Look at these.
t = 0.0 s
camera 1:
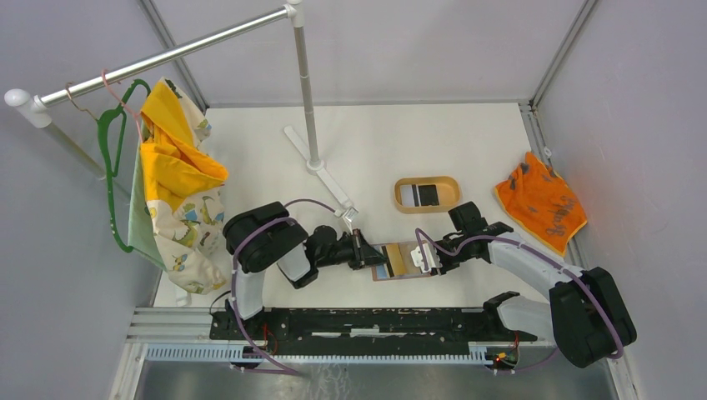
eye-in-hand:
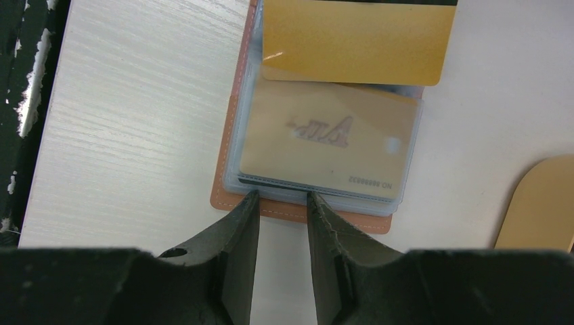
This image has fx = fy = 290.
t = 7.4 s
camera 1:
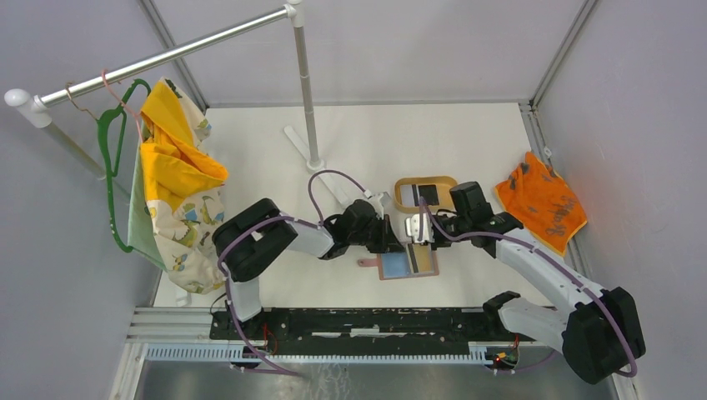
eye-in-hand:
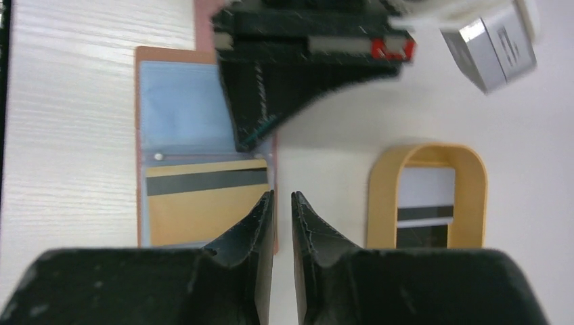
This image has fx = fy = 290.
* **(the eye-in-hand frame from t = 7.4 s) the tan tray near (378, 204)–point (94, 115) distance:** 8.9 in
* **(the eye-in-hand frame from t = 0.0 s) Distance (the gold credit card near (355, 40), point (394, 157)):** 2.4 in
